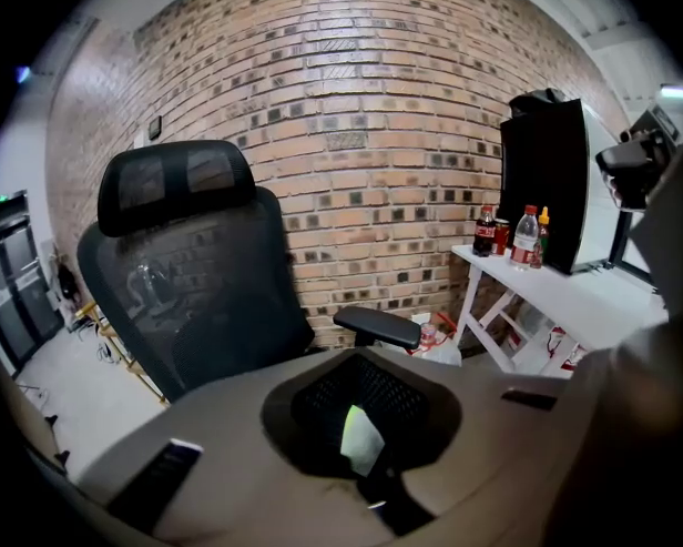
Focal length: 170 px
* **camera range to the spot at pixel column 363, row 108 (m):** 0.37
* **further back: the spot at pixel column 417, row 236 or the spot at pixel column 273, row 153:** spot at pixel column 417, row 236
* **the spot at pixel column 376, row 171 distance from lens (m):** 0.46
